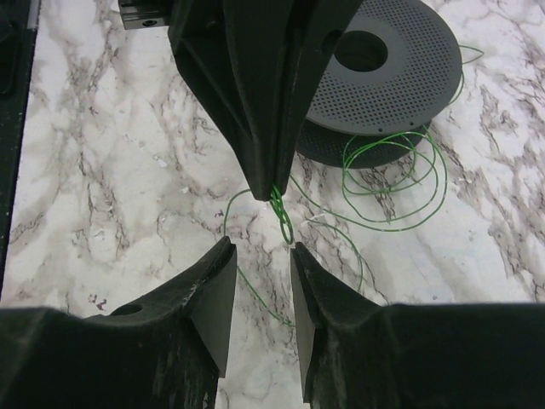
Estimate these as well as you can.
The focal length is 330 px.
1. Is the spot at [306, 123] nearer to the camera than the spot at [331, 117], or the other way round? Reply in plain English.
Of the two, the spot at [331, 117] and the spot at [306, 123], the one nearest the camera is the spot at [331, 117].
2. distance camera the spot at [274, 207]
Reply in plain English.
The spot at [274, 207] lies at roughly 6.6 inches from the camera.
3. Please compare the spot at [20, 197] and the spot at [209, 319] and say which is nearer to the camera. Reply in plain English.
Between the spot at [20, 197] and the spot at [209, 319], the one that comes first in depth is the spot at [209, 319].
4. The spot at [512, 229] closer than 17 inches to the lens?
Yes.
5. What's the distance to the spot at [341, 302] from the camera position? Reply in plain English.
The spot at [341, 302] appears at a camera distance of 3.2 inches.
